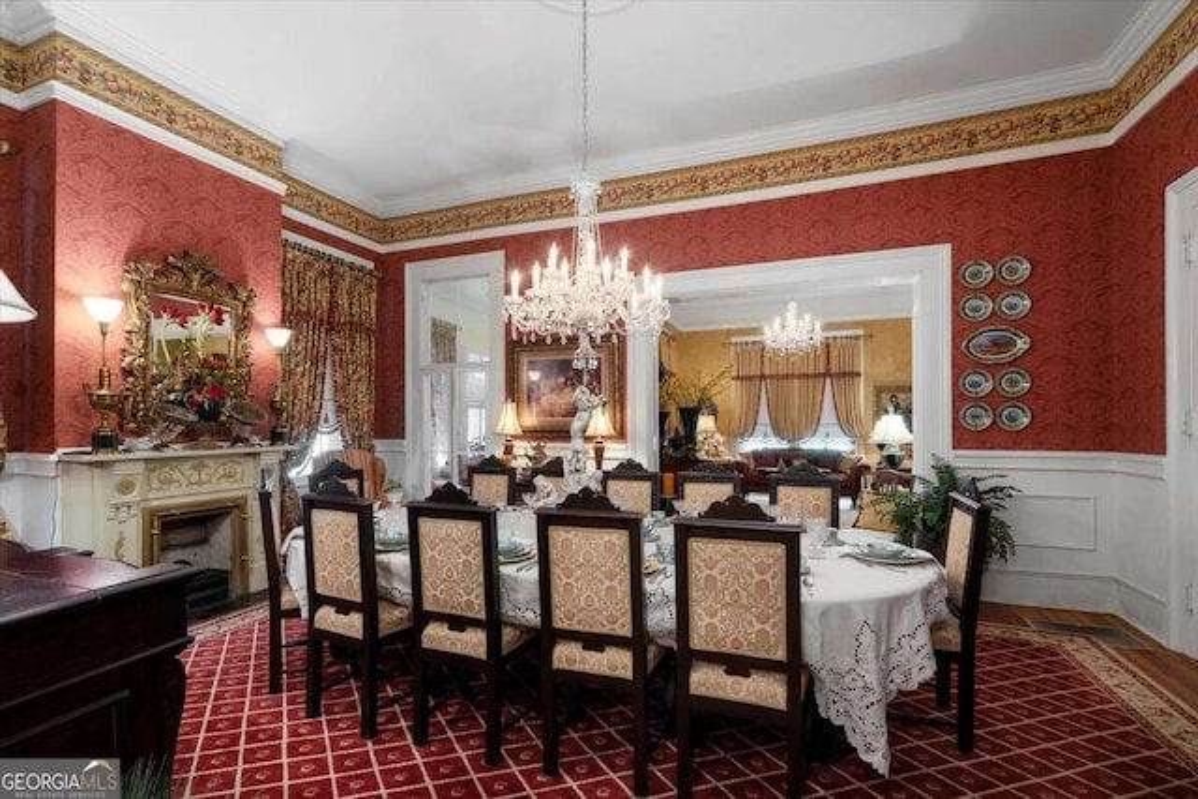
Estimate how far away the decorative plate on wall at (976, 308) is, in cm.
441.0
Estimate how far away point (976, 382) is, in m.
4.410
